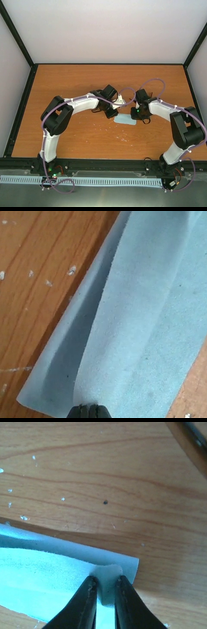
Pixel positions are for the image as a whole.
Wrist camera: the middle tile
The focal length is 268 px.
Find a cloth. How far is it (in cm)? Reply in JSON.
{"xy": [167, 311], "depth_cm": 12.6}
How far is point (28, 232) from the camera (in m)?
0.120
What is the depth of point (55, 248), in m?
0.122
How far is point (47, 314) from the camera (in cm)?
12.0
